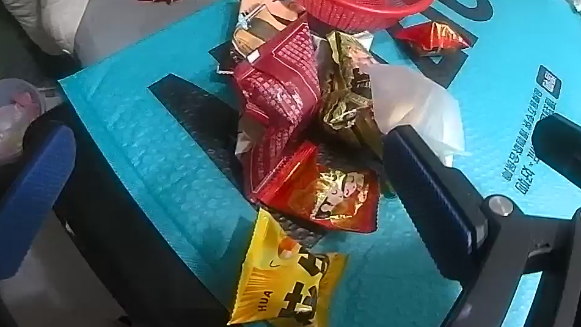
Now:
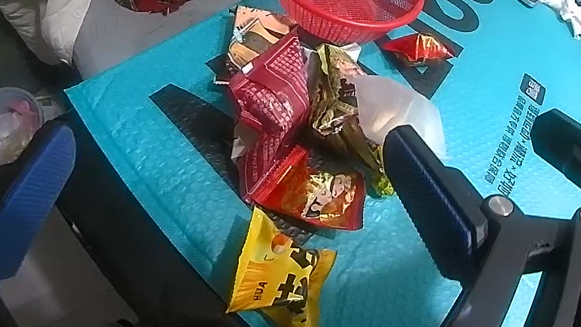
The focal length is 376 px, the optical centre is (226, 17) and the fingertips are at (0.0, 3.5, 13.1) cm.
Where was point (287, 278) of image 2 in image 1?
[295, 287]
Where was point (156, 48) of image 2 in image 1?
[156, 36]
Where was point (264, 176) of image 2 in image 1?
[271, 173]
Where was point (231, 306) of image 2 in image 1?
[233, 317]
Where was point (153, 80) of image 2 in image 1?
[153, 70]
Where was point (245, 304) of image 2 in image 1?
[249, 315]
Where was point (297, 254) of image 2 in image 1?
[305, 260]
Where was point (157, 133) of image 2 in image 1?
[156, 126]
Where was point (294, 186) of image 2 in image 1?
[303, 185]
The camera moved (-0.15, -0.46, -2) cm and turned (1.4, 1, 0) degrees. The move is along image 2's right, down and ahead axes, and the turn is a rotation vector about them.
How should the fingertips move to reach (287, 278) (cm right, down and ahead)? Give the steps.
Same point in image 1: (295, 287)
Lens distortion: noticeable, but triangulation still works here
Without the rotation = (295, 287) rotated by (-1.4, -1, 0) degrees = (289, 300)
Parallax in y = 300 - 278 = 22 px
Pixels from centre = 300 - 17 = 283 px
Depth = (focal length * move down - pixels from centre * move ahead) / parallax = (376 * (-0.46) - 283 * (-2)) / 22 = (-172.96 - (-566)) / 22 = 393.04 / 22 = 17.9 cm
Right of the camera: about 3.6 cm
Down from the camera: about 15.3 cm
Offset = (right, down, depth) - fingertips = (3.6, 15.3, 17.9) - (0.0, 3.5, 13.1) = (3.6, 11.8, 4.8) cm
Between the fingers? no
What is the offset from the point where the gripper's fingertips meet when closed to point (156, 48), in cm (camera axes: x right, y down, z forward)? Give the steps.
Same point in image 1: (156, 36)
Lens distortion: small
Without the rotation = (156, 36) rotated by (-1.4, -1, 0) degrees = (149, 45)
Parallax in x = 149 - 156 = -7 px, too small to triangulate
Depth by eye: about 35.2 cm
Right of the camera = (x - centre x) * depth / focal length = (156 - 226) * 35.2 / 376 = -6.6 cm
Down from the camera = (y - centre y) * depth / focal length = (48 - 17) * 35.2 / 376 = 2.9 cm
Offset = (right, down, depth) - fingertips = (-6.6, 2.9, 35.2) - (0.0, 3.5, 13.1) = (-6.6, -0.6, 22.1) cm
Between the fingers? no
